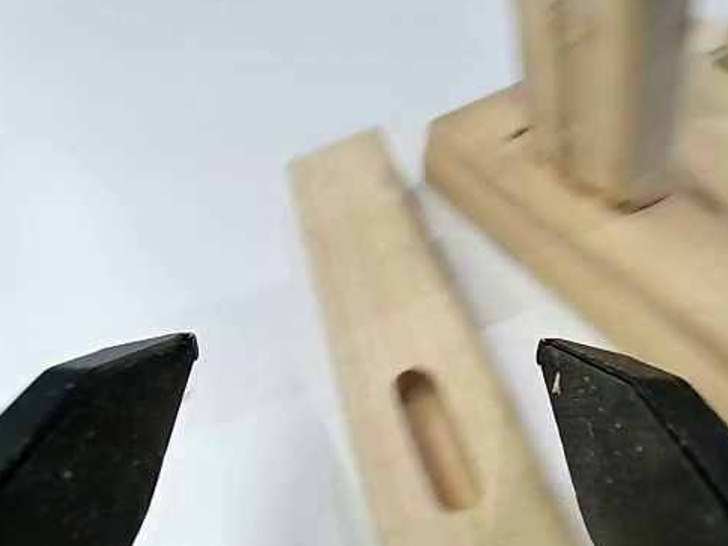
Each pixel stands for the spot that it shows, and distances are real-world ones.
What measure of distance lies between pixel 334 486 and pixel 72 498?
70 mm

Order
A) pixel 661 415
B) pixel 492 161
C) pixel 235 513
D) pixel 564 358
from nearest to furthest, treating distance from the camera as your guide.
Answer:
pixel 661 415, pixel 564 358, pixel 235 513, pixel 492 161

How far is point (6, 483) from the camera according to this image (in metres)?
0.051

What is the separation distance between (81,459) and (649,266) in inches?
5.02

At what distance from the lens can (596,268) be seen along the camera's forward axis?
12.5 cm

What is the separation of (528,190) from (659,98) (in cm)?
4.1

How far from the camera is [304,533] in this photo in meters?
0.109

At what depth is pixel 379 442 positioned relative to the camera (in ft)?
0.324

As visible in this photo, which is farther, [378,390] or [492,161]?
[492,161]

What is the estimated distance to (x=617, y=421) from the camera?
6.7 centimetres

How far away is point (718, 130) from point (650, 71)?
7.0cm

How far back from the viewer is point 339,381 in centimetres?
11.0

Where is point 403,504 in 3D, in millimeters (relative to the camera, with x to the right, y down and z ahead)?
(8, 48, 91)

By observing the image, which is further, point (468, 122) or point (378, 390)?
point (468, 122)

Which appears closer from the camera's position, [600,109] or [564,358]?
[564,358]

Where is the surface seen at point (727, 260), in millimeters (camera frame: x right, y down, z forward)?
(93, -3, 115)

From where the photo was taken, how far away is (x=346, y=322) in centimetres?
12.0

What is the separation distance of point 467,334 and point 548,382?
2.7 centimetres

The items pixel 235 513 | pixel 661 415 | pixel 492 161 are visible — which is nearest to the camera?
pixel 661 415

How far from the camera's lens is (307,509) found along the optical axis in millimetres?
113

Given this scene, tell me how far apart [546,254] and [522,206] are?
17mm

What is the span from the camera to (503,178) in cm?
14.6

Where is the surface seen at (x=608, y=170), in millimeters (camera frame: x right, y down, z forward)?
(65, -27, 123)
